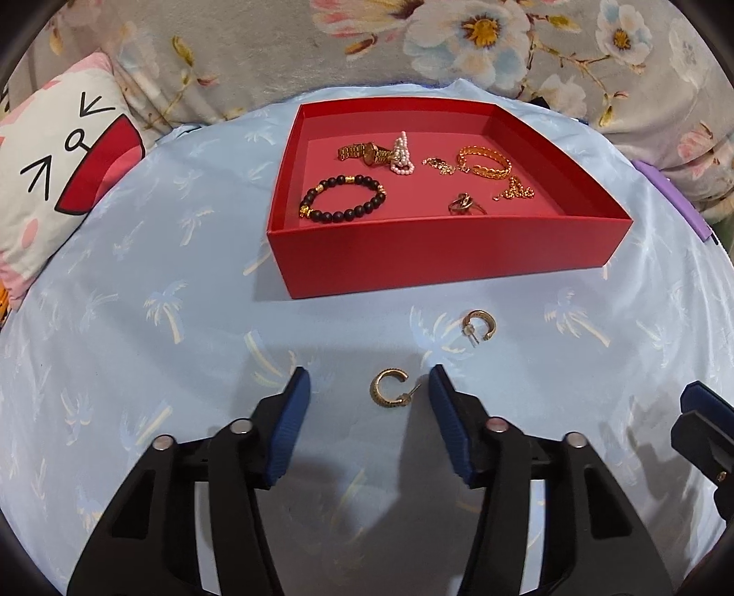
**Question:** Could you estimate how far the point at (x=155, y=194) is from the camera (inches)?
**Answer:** Approximately 10 in.

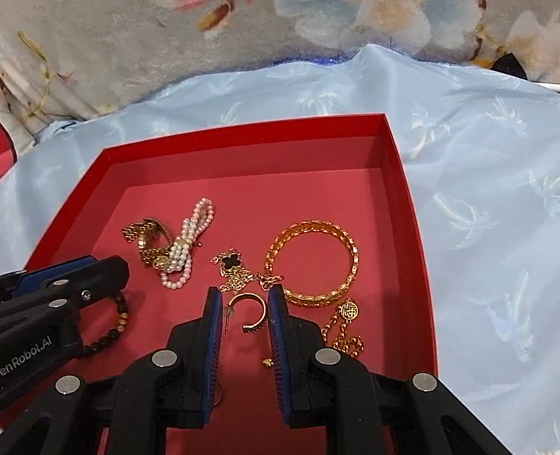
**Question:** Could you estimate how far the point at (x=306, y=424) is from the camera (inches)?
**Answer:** Approximately 3 in.

